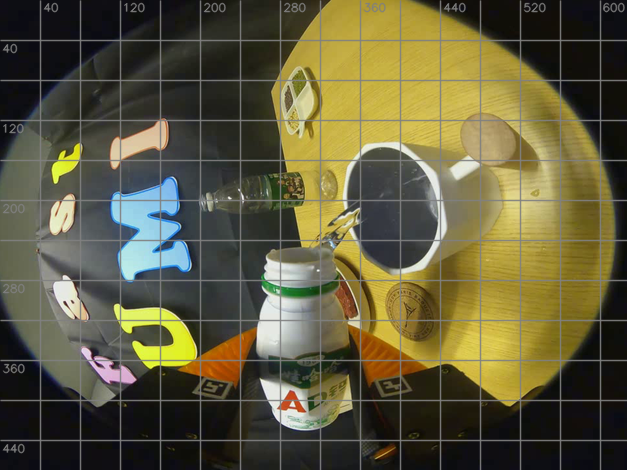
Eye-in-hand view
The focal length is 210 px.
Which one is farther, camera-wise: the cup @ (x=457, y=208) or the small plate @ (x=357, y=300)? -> The small plate.
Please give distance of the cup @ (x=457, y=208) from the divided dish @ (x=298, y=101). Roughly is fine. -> 428 millimetres.
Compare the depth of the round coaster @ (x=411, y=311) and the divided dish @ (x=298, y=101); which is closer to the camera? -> The round coaster.
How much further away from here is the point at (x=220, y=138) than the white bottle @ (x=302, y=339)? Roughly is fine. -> 554 millimetres.
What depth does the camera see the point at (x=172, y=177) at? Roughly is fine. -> 599 millimetres.
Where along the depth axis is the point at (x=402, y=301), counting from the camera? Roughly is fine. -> 230 millimetres.
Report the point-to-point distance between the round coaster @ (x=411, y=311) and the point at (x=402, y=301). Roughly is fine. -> 20 millimetres.
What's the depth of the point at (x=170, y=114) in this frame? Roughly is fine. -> 588 millimetres.
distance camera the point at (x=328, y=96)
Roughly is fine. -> 284 millimetres.
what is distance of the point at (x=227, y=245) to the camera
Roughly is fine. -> 638 millimetres.
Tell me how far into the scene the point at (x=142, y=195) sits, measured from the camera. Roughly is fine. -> 570 millimetres.
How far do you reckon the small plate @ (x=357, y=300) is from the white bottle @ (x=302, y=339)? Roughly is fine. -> 217 millimetres.
